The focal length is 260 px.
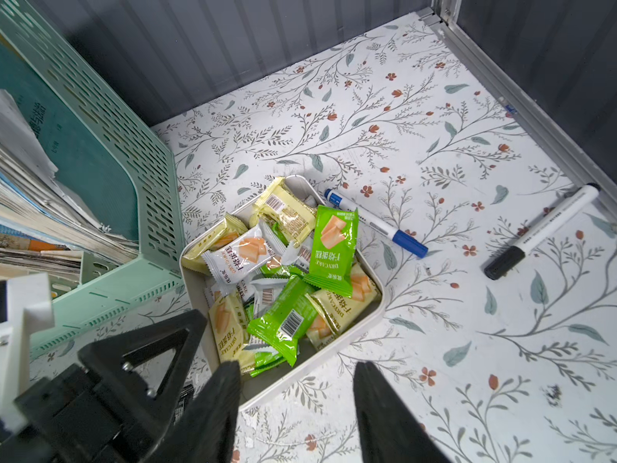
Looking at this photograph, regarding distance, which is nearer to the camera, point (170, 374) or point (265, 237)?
point (170, 374)

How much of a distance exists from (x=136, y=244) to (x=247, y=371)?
0.185 meters

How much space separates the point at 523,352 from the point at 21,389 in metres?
0.378

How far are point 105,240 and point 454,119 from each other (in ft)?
1.511

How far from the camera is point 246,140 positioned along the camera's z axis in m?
0.460

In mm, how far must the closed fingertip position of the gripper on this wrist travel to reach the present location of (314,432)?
213

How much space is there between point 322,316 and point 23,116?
1.056 feet

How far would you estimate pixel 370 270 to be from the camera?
0.256m

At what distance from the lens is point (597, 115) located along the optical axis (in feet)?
1.019

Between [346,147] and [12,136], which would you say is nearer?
[12,136]

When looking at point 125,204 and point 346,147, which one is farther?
point 346,147

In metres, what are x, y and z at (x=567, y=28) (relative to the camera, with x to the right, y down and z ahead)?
(0.303, -0.222, 0.311)

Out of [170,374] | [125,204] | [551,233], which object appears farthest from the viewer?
[125,204]

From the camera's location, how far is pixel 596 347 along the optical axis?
9.41 inches

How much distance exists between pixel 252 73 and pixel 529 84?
18.94 inches

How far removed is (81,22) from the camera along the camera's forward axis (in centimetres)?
41.6

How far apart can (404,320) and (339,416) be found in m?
0.112

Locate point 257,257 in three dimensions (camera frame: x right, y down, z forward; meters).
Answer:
(-0.060, 0.028, 0.301)

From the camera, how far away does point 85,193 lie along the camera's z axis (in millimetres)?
252

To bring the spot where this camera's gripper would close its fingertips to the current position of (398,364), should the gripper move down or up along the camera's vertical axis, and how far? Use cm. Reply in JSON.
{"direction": "down", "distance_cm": 7.6}

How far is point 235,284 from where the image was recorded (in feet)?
1.024

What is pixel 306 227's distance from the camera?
0.290 metres

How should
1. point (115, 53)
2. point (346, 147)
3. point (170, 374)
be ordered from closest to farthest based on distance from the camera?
point (170, 374) < point (346, 147) < point (115, 53)

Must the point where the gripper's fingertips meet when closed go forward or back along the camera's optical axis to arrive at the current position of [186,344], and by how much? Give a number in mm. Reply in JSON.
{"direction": "forward", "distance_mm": 104}

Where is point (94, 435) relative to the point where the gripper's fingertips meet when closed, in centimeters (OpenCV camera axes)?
(-10.9, 5.1, 3.8)

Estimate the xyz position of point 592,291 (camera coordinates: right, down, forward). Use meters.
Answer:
(0.268, 0.052, 0.256)

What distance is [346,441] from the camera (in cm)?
25.2
